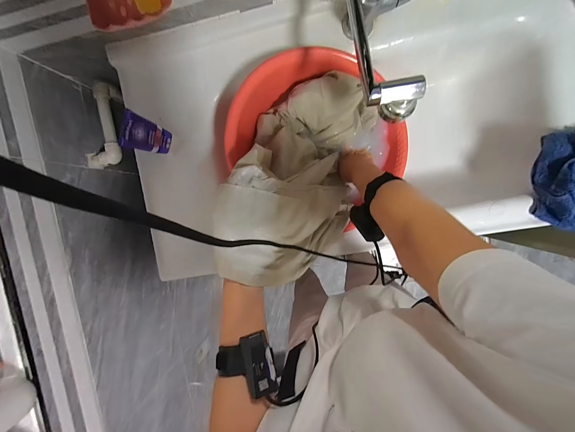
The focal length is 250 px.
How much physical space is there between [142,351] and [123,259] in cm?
25.9

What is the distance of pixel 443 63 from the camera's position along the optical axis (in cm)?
57.3

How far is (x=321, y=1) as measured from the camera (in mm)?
469

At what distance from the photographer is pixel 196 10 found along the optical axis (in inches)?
18.70

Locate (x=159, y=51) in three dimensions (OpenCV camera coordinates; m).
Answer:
(-0.248, -0.317, 0.487)

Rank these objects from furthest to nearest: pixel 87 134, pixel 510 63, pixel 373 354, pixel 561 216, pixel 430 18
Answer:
pixel 87 134 → pixel 430 18 → pixel 510 63 → pixel 561 216 → pixel 373 354

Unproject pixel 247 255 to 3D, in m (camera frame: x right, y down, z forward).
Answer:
(-0.058, 0.058, 0.367)

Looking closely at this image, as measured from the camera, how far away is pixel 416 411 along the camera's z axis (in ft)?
0.636

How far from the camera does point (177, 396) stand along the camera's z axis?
816 mm

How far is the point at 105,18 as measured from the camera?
14.98 inches

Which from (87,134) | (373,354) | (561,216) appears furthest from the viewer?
(87,134)

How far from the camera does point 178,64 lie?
502mm

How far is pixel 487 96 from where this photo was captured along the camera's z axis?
21.00 inches

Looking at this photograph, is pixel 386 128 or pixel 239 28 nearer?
pixel 239 28

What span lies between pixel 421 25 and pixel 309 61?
11.89 inches

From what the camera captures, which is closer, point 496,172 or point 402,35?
point 496,172

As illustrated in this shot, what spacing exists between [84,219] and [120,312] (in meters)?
0.251

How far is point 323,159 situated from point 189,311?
80.2 centimetres

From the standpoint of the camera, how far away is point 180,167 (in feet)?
1.825

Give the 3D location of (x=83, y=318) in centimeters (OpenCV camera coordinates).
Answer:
(-44.0, 22.0, 54.2)

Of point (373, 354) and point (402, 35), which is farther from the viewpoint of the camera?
point (402, 35)

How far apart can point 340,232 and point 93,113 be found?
0.711m

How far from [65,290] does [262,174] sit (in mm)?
490
